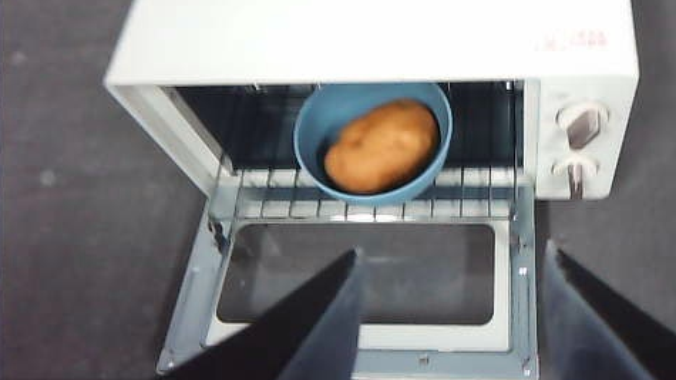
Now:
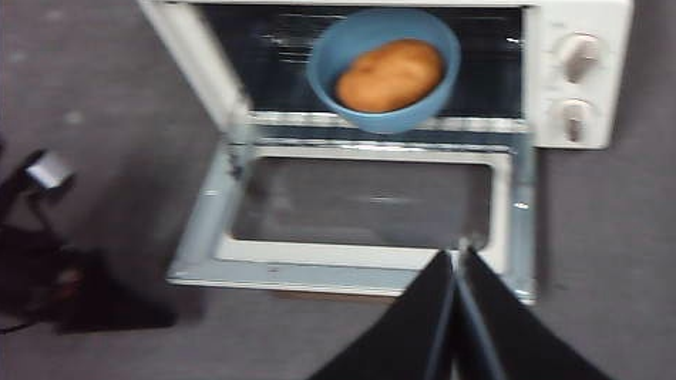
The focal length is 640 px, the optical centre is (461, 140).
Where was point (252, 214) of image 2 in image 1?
[242, 280]
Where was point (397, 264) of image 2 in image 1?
[401, 344]
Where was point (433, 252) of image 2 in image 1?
[435, 329]
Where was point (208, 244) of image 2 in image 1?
[198, 328]
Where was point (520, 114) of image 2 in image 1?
[520, 164]
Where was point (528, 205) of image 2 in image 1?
[530, 270]
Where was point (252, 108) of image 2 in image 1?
[235, 168]
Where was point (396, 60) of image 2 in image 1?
[386, 130]
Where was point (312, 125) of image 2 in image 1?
[301, 187]
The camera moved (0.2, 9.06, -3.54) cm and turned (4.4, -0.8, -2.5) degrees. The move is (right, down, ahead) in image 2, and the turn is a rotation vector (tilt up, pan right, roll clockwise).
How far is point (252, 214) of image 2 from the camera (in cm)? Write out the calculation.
In image 1: (242, 280)
Lens distortion: small
Without the rotation = (242, 280) rotated by (-4.4, 0.8, 2.5) degrees = (241, 322)
Disparity in y = 322 − 214 = 108 px
Pixels from centre = 322 − 140 = 182 px
Depth = (focal length × move down − pixels from centre × move ahead) / disparity = (640 × 9.06 − 182 × (-3.54)) / 108 = (5798.4 − (-644.28)) / 108 = 6442.68 / 108 = 59.7 cm
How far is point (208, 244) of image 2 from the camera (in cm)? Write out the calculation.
In image 1: (198, 328)
Lens distortion: small
Without the rotation = (198, 328) rotated by (-4.4, 0.8, 2.5) degrees = (193, 370)
Disparity in y = 370 − 244 = 126 px
Pixels from centre = 370 − 140 = 230 px
Depth = (focal length × move down − pixels from centre × move ahead) / disparity = (640 × 9.06 − 230 × (-3.54)) / 126 = (5798.4 − (-814.2)) / 126 = 6612.6 / 126 = 52.5 cm
